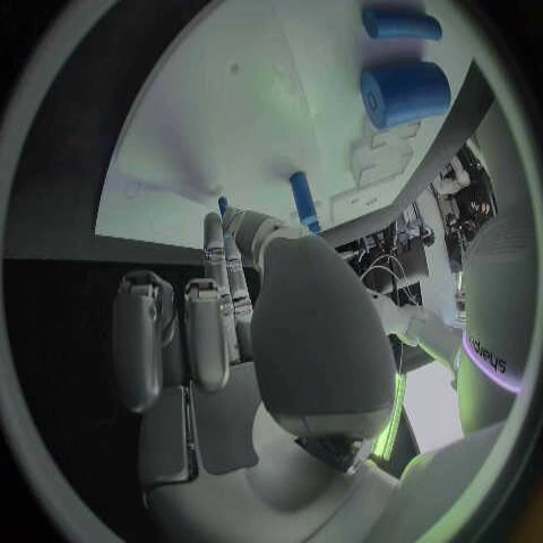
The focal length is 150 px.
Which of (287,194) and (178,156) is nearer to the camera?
(178,156)

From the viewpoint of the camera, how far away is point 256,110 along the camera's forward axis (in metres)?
0.076

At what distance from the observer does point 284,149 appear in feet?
0.372

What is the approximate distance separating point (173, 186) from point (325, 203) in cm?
20.7

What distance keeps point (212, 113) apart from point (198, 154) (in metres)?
0.030

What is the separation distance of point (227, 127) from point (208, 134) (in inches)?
0.53

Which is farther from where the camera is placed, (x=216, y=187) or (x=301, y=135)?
(x=216, y=187)

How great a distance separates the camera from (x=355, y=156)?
13.1cm

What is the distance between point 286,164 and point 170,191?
0.111 m

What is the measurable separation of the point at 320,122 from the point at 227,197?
0.108 metres

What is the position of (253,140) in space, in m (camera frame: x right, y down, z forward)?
(-0.011, -0.078, 0.098)

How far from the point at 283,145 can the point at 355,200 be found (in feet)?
0.586

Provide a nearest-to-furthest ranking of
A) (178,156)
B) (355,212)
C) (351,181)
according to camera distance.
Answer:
(178,156)
(351,181)
(355,212)

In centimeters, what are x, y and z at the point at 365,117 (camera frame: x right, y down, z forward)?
(8.1, -10.2, 8.6)

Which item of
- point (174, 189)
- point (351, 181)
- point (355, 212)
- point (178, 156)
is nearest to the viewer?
point (178, 156)

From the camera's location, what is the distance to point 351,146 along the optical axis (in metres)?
0.118

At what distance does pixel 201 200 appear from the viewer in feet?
0.473

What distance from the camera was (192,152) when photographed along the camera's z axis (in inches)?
3.55

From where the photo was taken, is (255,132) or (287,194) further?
(287,194)

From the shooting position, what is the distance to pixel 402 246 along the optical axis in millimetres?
1155

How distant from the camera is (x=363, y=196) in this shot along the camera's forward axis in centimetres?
21.0

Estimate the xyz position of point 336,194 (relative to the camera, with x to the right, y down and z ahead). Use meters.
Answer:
(0.102, -0.092, 0.204)

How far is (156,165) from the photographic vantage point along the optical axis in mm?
86
